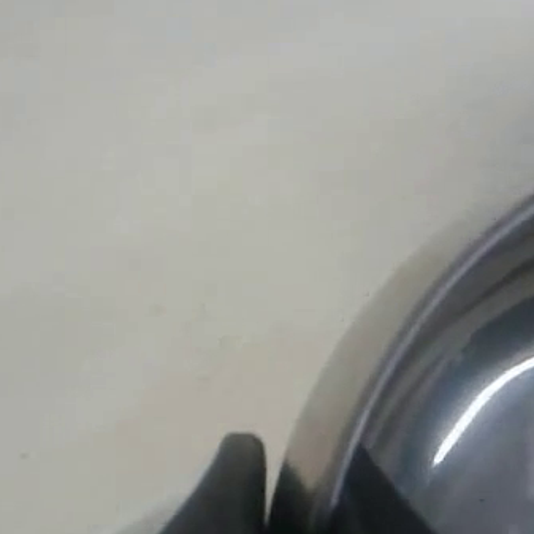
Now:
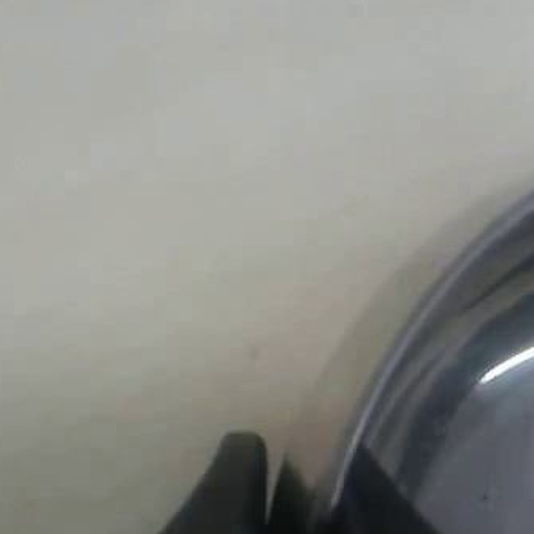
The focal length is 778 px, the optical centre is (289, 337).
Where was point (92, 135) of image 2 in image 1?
[230, 75]
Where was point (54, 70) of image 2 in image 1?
[207, 41]
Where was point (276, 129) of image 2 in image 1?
[331, 61]
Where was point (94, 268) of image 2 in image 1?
[237, 150]
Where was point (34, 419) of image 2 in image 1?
[214, 234]
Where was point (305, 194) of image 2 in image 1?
[351, 98]
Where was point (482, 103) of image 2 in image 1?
[456, 32]
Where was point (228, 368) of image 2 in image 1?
[316, 203]
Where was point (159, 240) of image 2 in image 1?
[271, 131]
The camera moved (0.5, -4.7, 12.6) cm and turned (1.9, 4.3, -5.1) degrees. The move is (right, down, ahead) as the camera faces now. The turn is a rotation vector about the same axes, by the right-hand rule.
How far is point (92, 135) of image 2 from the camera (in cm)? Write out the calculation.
Match in image 1: (230, 75)
Lens distortion: small
Without the rotation = (230, 75) rotated by (-1.9, -4.3, 5.1) degrees = (194, 95)
Disparity in x = 194 − 92 = 102 px
Pixels from centre = 194 − 289 = -95 px
Depth = (focal length × move right − pixels from centre × move ahead) ÷ disparity = (778 × 0.5 − (-95) × 12.6) ÷ 102 = (389 − (-1197)) ÷ 102 = 1586 ÷ 102 = 15.5 cm
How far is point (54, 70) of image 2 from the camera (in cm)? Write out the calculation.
Match in image 1: (207, 41)
Lens distortion: small
Without the rotation = (207, 41) rotated by (-1.9, -4.3, 5.1) degrees = (174, 59)
Disparity in x = 174 − 54 = 120 px
Pixels from centre = 174 − 289 = -115 px
Depth = (focal length × move right − pixels from centre × move ahead) ÷ disparity = (778 × 0.5 − (-115) × 12.6) ÷ 120 = (389 − (-1449)) ÷ 120 = 1838 ÷ 120 = 15.3 cm
